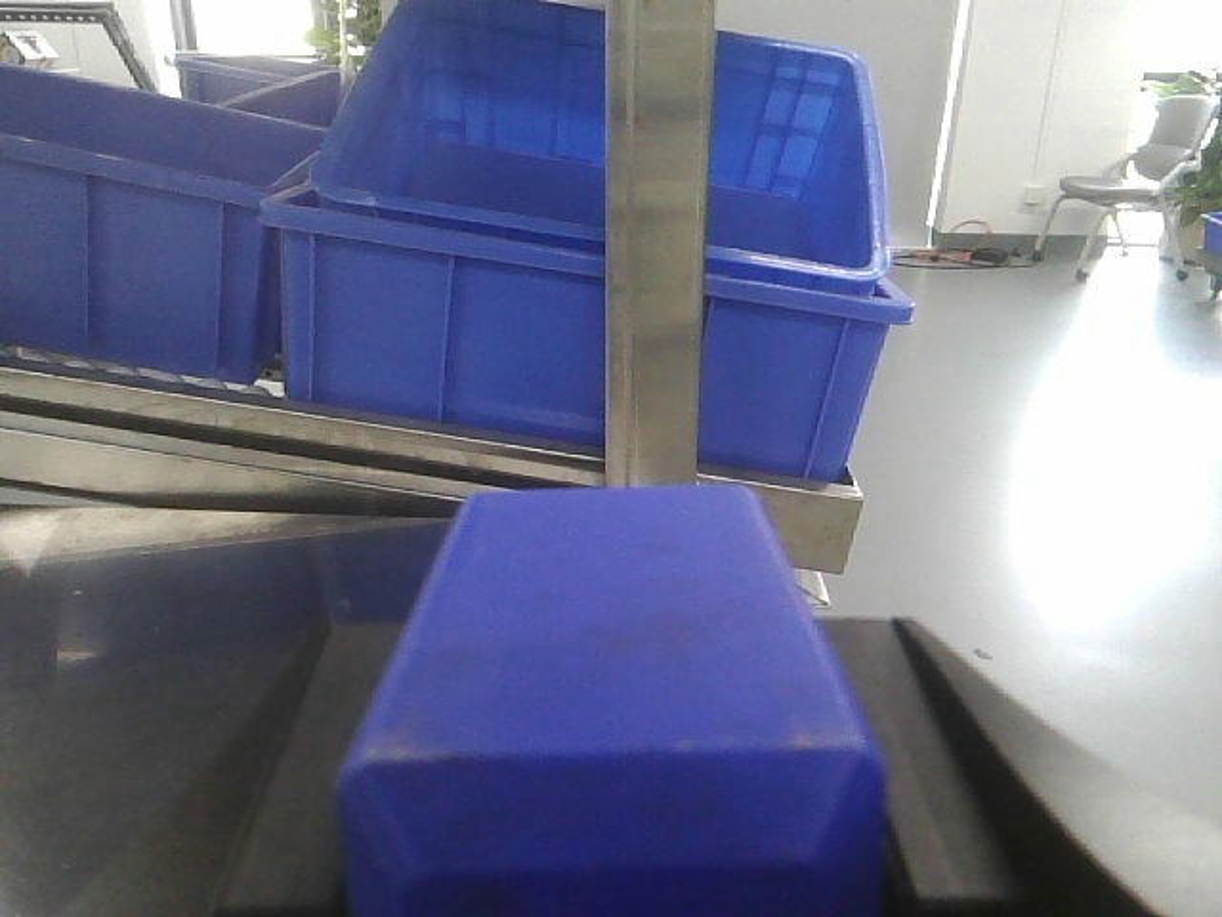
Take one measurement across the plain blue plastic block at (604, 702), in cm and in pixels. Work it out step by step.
Physical span ≈ 3.9 cm
Opposite edges: (373, 702), (856, 702)
Span in pixels = 856 - 373 = 483 px
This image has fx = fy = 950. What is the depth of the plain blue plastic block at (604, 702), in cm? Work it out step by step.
Distance = focal length * physical span / span in pixels = 950 * 3.9 / 483 = 7.7 cm
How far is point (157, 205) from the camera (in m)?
0.780
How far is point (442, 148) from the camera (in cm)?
101.7
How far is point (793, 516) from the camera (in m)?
0.742
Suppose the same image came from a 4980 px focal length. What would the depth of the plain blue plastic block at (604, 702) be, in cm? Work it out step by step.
Distance = focal length * physical span / span in pixels = 4980 * 3.9 / 483 = 40.2 cm
